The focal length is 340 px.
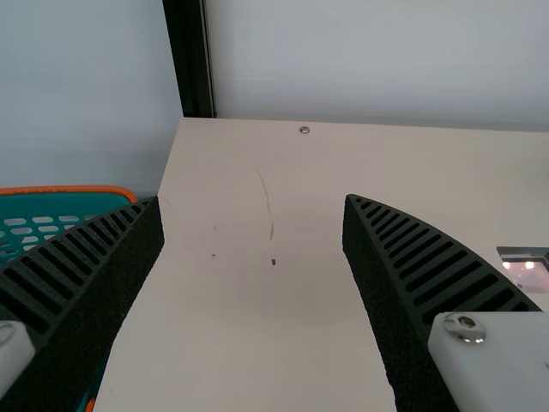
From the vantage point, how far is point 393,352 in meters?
0.09

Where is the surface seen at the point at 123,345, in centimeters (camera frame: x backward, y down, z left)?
(-26.7, 11.6, 12.1)

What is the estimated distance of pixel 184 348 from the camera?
268 millimetres

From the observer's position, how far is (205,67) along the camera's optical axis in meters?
0.40

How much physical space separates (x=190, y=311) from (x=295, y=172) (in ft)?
0.65

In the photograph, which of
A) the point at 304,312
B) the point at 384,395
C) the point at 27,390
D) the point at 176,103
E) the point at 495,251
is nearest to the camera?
the point at 27,390

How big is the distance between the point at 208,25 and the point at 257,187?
0.21 metres

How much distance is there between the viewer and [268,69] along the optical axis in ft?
1.48

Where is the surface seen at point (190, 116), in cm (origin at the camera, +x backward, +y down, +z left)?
(-46.2, -11.7, 11.7)

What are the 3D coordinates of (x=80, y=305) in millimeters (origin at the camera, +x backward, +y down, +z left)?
(-80, 25, 47)

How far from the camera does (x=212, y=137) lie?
0.43 m

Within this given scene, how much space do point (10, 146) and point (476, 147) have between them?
71.4 cm

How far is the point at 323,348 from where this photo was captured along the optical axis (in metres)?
0.27

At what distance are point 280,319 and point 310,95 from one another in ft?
1.07

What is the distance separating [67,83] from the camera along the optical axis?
0.46m

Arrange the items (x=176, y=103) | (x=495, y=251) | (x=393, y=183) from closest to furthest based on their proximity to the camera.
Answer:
(x=495, y=251) < (x=393, y=183) < (x=176, y=103)

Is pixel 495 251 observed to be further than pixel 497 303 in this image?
Yes

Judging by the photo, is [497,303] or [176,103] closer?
[497,303]

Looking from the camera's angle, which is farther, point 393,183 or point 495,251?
point 393,183

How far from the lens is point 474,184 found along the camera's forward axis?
408 mm

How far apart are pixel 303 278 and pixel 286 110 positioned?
0.920 ft

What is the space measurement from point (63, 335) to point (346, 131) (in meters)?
0.43

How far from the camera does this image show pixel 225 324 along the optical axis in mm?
283
